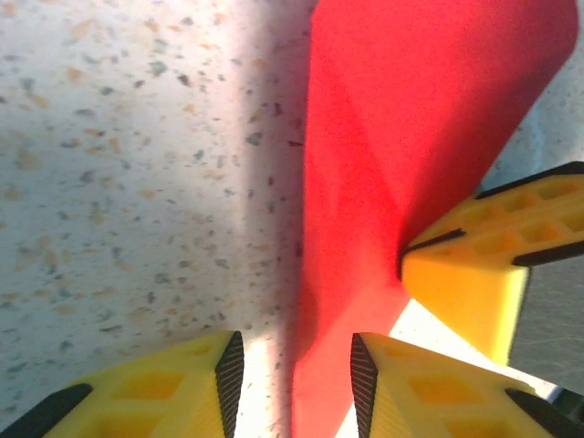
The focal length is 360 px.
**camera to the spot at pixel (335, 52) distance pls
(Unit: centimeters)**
That's 9.5cm.

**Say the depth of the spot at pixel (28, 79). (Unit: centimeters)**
I'd estimate 6.4cm.

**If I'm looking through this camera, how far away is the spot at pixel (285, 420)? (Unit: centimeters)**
Depth: 11.4cm.

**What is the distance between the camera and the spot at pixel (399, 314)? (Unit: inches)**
5.2in or so.

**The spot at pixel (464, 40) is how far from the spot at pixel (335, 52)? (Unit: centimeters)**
5.4cm or so.

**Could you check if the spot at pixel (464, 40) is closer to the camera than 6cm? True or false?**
False.

